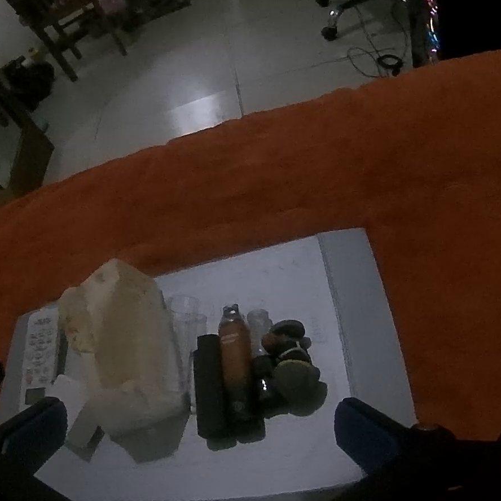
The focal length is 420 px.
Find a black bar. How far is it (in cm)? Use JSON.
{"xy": [211, 386], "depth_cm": 34.6}
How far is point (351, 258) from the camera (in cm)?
37.6
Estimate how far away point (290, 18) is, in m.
1.482
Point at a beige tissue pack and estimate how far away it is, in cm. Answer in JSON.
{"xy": [129, 352], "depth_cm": 34.2}
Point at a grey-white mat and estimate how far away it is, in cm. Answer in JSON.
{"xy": [349, 284], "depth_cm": 36.5}
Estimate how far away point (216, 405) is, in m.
0.336
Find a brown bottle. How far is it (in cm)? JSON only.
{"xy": [236, 360], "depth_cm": 34.9}
